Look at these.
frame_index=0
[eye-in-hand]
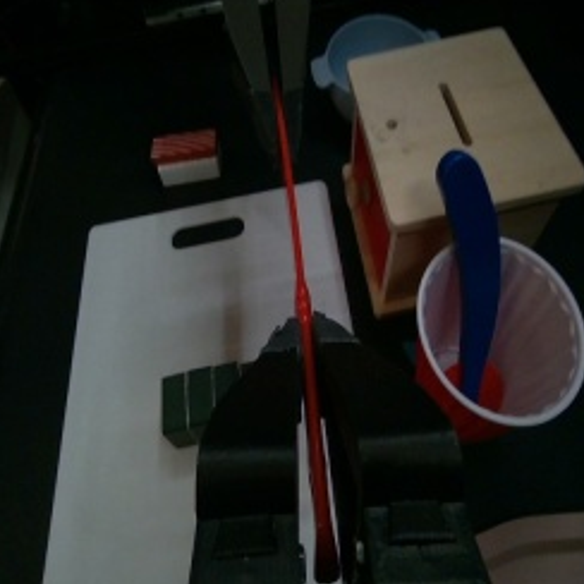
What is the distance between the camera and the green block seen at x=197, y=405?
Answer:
27.6 cm.
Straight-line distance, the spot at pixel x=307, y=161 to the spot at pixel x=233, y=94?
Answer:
12.6 cm.
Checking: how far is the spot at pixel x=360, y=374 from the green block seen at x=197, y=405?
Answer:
20.8 cm.
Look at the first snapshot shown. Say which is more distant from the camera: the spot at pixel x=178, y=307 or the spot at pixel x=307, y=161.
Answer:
The spot at pixel x=307, y=161.
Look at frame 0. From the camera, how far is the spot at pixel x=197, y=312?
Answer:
34.1 cm.
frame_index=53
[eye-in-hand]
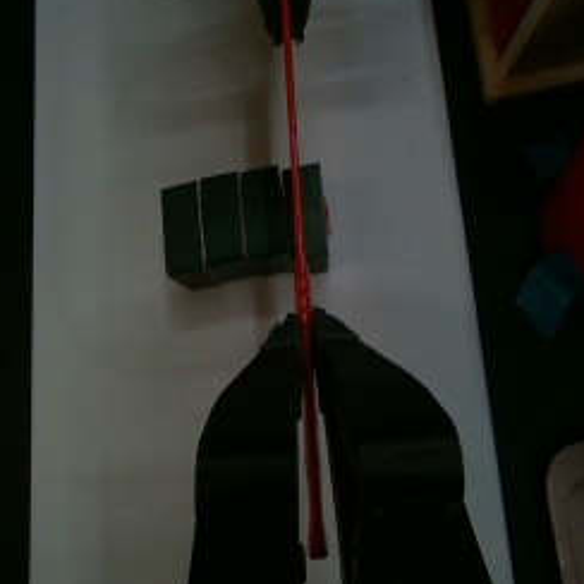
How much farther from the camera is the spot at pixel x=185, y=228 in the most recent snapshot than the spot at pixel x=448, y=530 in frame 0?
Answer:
10.4 cm.
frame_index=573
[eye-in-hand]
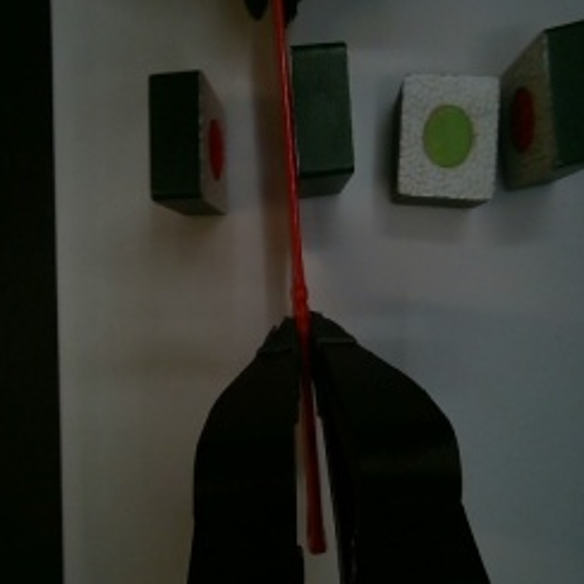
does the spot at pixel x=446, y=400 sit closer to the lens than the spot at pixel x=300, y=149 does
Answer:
No.
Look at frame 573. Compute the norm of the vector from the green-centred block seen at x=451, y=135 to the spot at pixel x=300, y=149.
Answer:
5.3 cm.
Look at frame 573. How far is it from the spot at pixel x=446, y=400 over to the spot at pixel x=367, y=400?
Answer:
8.0 cm.
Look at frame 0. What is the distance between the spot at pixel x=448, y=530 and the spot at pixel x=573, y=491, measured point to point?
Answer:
27.4 cm.
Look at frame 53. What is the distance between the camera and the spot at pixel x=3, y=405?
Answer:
20.4 cm.
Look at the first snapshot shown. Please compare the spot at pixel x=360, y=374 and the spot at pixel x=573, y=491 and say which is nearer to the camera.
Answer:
The spot at pixel x=360, y=374.
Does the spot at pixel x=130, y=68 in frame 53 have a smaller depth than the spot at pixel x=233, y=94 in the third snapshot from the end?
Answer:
Yes.
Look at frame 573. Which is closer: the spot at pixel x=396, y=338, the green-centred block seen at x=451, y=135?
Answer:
The green-centred block seen at x=451, y=135.
